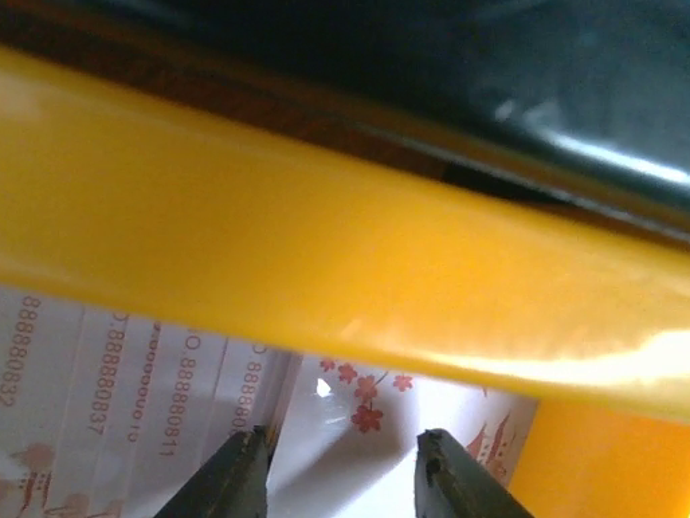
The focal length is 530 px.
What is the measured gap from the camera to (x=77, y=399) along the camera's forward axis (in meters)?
0.091

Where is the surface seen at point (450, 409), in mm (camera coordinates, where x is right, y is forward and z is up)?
(21, 104, -30)

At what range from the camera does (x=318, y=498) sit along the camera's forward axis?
0.326ft

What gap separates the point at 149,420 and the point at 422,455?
0.049 meters

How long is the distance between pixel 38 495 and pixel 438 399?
0.248 feet

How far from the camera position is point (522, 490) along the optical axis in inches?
4.33

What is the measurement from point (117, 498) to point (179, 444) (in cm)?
1.5

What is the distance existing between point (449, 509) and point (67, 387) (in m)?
0.067

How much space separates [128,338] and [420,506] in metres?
0.060

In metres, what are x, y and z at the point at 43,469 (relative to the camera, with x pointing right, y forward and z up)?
(-0.054, 0.091, -0.037)

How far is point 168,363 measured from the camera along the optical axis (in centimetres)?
9.4

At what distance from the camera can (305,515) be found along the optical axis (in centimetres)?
10.0

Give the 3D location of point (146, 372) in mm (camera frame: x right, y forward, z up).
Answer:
(-36, 93, -20)

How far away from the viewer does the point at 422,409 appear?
0.102 m

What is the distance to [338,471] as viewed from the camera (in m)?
0.100

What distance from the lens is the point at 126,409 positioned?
3.66 inches

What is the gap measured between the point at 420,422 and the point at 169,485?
4.9 centimetres

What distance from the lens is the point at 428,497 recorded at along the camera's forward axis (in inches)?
3.31
